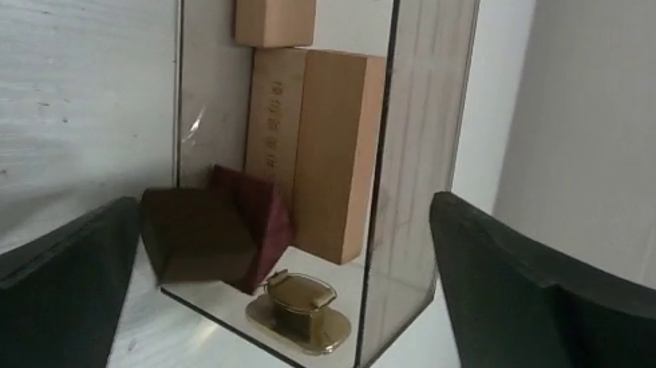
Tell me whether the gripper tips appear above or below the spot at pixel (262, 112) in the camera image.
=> below
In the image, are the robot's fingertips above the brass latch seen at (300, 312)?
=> yes
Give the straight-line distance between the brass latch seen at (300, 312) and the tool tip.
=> ~5.7 centimetres
